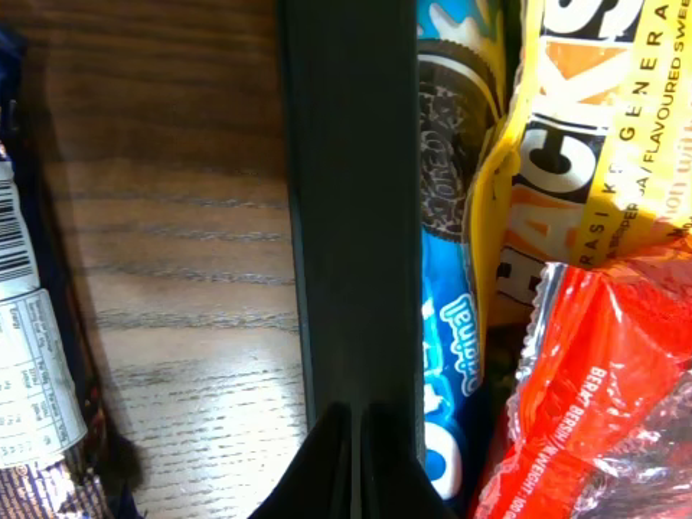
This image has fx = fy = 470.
The spot at pixel x=528, y=46 sits 120 mm from the camera.
Measured from the camera, the spot at pixel x=264, y=333 is 154 mm away.
The camera's distance to the spot at pixel x=594, y=469 comes out to 120 mm.
The direct distance between the spot at pixel x=539, y=456 and the spot at pixel x=264, y=333 works out to 88 mm.
The distance from the camera to the spot at pixel x=485, y=348 is 127 mm.
The spot at pixel x=591, y=131 sits 123 mm from the camera.
The z-distance from the camera to the spot at pixel x=539, y=456 is 119 mm.
